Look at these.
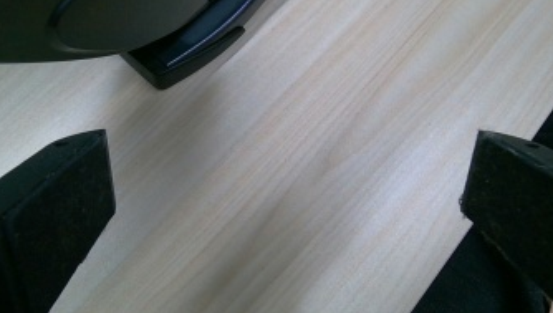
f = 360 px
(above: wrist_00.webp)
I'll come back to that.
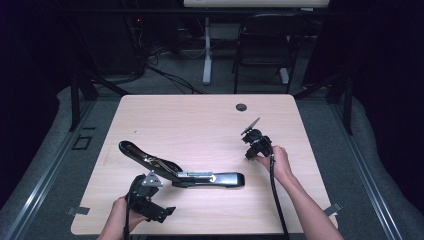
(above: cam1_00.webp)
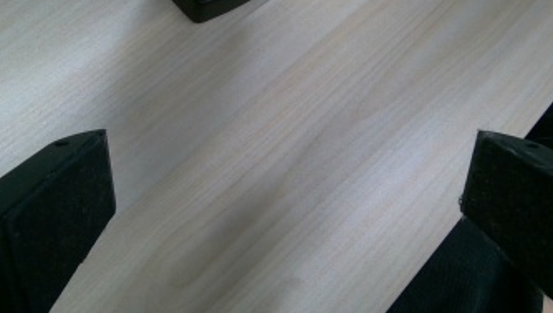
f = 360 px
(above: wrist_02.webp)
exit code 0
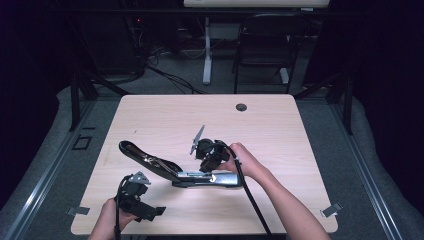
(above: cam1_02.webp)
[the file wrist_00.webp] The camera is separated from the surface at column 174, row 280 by 6.0 inches.
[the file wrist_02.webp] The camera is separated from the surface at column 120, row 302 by 5.4 inches.
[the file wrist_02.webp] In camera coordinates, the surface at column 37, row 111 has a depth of 5.5 inches.
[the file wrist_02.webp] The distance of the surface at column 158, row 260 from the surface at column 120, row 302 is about 0.8 inches.
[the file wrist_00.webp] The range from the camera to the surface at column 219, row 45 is 6.5 inches.
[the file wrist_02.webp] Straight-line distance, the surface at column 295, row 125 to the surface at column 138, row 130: 2.7 inches.
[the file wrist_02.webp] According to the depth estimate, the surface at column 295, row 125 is 6.4 inches from the camera.
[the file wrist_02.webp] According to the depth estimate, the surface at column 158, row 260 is 5.6 inches from the camera.
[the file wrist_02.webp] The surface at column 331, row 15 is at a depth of 7.0 inches.
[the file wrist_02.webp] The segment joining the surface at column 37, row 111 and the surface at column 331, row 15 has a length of 5.5 inches.
